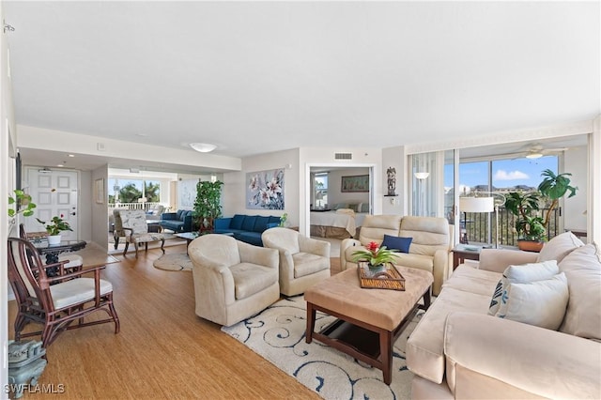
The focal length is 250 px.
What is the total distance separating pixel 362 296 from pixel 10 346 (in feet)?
8.31

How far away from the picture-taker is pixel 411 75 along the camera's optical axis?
7.54ft

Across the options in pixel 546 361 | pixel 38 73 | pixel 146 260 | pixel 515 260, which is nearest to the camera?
pixel 546 361

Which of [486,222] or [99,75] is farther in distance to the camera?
[486,222]

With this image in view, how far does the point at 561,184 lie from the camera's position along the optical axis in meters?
4.26

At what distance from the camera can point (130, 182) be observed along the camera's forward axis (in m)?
6.74

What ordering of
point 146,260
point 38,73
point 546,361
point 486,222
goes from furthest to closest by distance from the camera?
1. point 486,222
2. point 146,260
3. point 38,73
4. point 546,361

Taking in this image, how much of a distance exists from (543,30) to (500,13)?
0.42m

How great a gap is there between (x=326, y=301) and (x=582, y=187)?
20.8ft

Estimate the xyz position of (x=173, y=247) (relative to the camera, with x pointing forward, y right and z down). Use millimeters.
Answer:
(6414, -3217, 1199)

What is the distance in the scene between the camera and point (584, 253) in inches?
70.8

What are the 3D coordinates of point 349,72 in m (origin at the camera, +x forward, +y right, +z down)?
(2.24, 0.44, -1.12)

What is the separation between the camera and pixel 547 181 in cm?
439

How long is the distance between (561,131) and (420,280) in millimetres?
3617

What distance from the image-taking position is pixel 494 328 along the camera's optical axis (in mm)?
1192

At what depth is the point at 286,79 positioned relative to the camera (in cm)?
236

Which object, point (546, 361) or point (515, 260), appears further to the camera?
point (515, 260)

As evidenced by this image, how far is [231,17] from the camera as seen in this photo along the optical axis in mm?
1546

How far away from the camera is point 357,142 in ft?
16.8

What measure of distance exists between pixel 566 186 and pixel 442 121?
8.60 feet

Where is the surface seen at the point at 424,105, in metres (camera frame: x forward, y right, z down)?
(3.06, 1.50, -1.14)

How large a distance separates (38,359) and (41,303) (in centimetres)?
44
